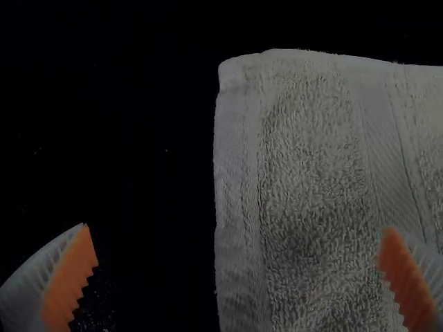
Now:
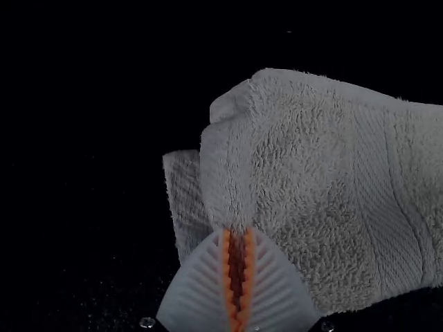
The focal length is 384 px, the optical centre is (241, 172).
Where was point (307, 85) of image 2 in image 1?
moved
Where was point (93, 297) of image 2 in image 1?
out of view
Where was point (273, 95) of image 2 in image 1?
moved
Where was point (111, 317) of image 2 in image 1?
out of view
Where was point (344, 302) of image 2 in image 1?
out of view
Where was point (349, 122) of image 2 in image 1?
moved
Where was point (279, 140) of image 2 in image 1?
moved
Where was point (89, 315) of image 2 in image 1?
out of view
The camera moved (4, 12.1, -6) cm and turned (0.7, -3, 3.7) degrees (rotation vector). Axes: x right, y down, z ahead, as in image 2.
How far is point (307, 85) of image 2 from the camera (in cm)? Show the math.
Match in image 1: it moved, so can't triangulate
Depth ≈ 15.7 cm
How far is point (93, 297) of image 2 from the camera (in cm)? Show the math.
Match in image 1: out of view, so can't triangulate
Depth ≈ 16.0 cm
